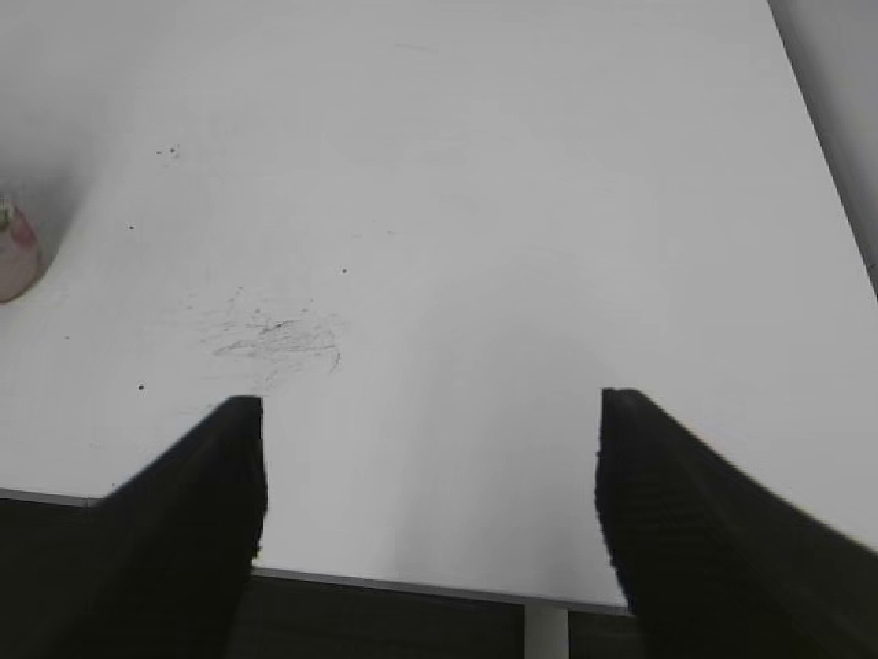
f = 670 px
Q1. Would moving the gripper 0.17 m in its pointing direction leave it still before the bottle at pixel (13, 254)?
A1. yes

Q2. The bottle at pixel (13, 254) left of the gripper?
A2. yes

